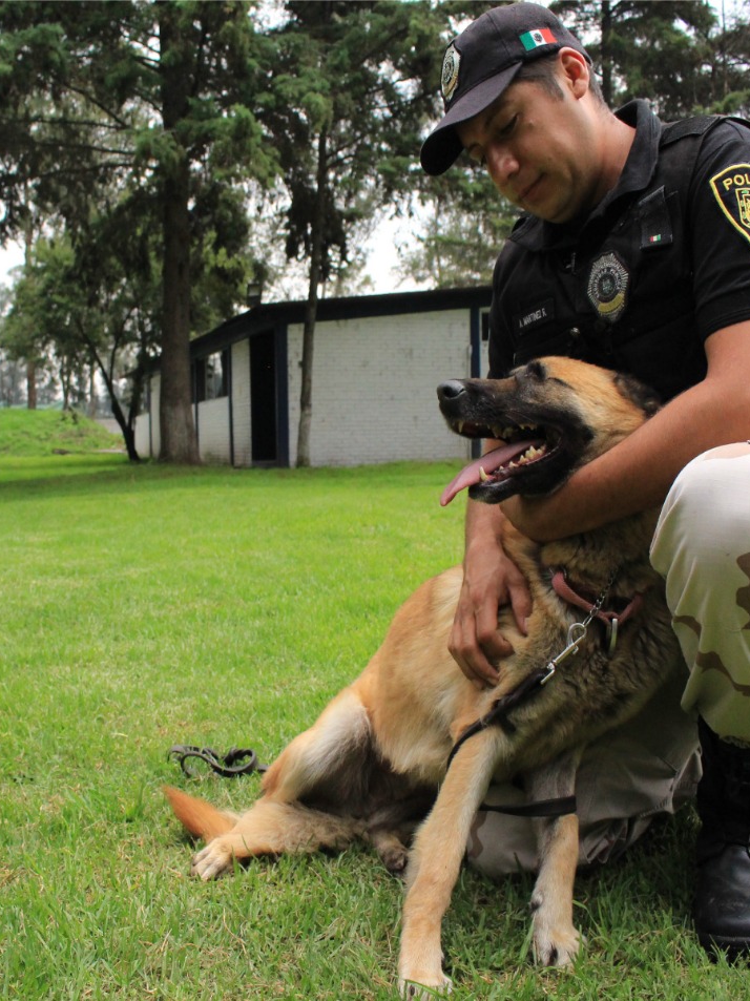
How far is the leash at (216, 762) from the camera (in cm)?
301.8
